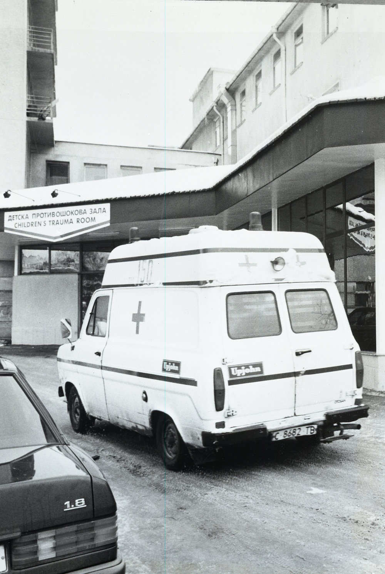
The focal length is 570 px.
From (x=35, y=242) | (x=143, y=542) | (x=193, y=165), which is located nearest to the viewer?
(x=143, y=542)

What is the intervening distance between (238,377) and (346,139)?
524 centimetres

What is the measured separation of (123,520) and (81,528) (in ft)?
6.56

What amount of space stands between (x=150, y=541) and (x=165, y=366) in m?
2.05

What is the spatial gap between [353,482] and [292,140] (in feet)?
21.9

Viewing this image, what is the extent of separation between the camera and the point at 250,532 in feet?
14.0

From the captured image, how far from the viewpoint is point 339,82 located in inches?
711

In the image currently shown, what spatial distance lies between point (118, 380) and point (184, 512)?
2255 mm

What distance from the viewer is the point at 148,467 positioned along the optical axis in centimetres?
611

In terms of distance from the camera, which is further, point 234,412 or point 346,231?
point 346,231

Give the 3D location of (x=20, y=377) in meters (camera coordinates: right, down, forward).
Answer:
(-1.12, 0.59, 3.71)

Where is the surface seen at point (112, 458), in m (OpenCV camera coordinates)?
(-0.91, 1.95, 6.52)

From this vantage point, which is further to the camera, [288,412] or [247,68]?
[247,68]

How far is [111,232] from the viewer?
18.9 metres

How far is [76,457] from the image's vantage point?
3.20m

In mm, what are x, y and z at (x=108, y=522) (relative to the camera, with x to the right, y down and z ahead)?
(-416, 1169, 2838)

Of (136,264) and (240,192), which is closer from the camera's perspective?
(136,264)

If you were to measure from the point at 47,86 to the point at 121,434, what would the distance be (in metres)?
26.4

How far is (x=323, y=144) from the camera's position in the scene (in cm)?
916

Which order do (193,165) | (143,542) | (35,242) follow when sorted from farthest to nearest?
(193,165) → (35,242) → (143,542)

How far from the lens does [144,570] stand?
12.3ft

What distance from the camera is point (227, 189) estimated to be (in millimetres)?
14047

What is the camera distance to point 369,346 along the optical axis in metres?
10.8
